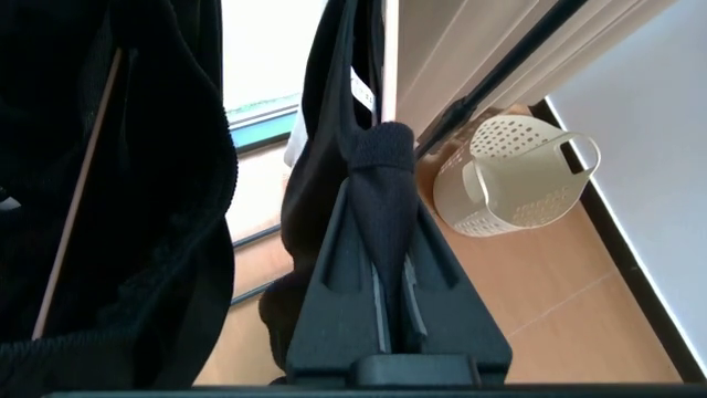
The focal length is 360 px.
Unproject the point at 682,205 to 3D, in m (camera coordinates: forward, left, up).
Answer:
(1.230, -1.143, -0.017)

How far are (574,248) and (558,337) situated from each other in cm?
38.2

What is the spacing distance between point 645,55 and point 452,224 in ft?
2.85

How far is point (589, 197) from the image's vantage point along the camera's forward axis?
153.1 cm

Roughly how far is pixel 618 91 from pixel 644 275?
72.5 centimetres

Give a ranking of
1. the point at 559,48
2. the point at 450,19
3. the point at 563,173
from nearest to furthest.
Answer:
1. the point at 450,19
2. the point at 559,48
3. the point at 563,173

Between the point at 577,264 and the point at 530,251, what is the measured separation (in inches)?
8.35

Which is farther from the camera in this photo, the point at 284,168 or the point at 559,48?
the point at 284,168

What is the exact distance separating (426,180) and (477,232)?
0.29m

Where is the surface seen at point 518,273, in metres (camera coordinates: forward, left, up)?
(1.407, -0.661, -0.288)

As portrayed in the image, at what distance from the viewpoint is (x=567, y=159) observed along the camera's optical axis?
1.26 meters

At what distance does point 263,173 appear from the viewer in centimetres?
132.6

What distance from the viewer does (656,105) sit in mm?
1231

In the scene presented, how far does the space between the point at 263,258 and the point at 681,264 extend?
1478 millimetres

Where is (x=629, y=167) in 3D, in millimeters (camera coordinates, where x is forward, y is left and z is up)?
(1366, -1068, 124)

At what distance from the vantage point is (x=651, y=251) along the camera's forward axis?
135.8cm

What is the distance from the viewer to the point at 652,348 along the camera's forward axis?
1.40 metres

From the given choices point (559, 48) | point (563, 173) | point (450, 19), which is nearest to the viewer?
point (450, 19)

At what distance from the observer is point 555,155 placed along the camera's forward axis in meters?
1.25

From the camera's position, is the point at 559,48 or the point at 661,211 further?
the point at 661,211

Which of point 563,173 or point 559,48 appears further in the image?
point 563,173

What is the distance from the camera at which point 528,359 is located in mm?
1301

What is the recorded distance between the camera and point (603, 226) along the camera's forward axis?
1505 mm
